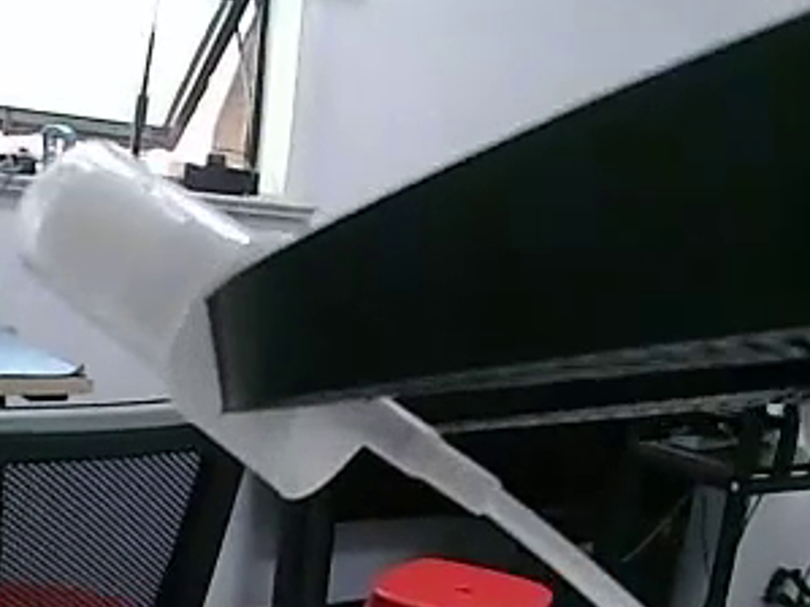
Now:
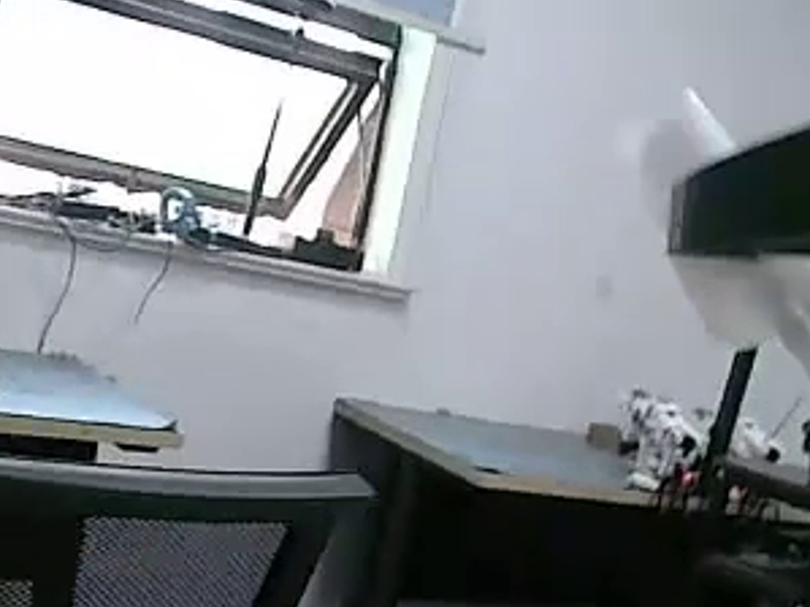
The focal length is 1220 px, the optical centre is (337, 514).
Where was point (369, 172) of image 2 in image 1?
[255, 91]
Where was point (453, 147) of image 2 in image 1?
[338, 53]
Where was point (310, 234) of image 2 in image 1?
[200, 160]
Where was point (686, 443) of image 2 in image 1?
hidden
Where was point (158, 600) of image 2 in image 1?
[83, 546]
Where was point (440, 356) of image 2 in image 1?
hidden
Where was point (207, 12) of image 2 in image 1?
out of view
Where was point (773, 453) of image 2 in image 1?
hidden
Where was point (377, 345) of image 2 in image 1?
hidden
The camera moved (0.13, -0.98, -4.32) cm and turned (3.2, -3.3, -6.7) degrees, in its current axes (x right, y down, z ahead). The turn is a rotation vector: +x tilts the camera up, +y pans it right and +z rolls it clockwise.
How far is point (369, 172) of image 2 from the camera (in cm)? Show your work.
Same point in image 1: (255, 91)
Lens distortion: small
Without the rotation = (255, 91) rotated by (-3.2, 3.3, 6.7) degrees = (371, 164)
Shift in y = 164 - 172 = -8 px, too small to triangulate
Depth ≈ 237.2 cm
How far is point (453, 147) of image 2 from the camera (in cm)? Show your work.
Same point in image 1: (338, 53)
Lens distortion: small
Without the rotation = (338, 53) rotated by (-3.2, 3.3, 6.7) degrees = (457, 135)
Shift in y = 135 - 147 = -12 px
Pixels from centre = 135 - 514 = -379 px
Depth = (focal length * move down - pixels from centre * move ahead) / shift = (1220 * (-0.98) - (-379) * (-4.32)) / (-12) = (-1195.6 - 1637.28) / (-12) = -2832.88 / (-12) = 236.1 cm
